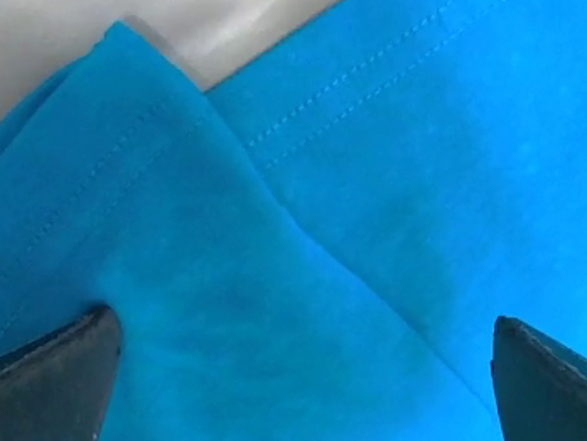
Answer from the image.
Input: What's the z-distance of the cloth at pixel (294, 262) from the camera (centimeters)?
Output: 15.4 centimeters
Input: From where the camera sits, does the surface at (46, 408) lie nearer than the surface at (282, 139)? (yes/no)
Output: Yes
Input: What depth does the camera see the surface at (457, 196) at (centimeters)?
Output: 16.2 centimeters
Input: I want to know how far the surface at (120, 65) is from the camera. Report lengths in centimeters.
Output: 12.9 centimeters
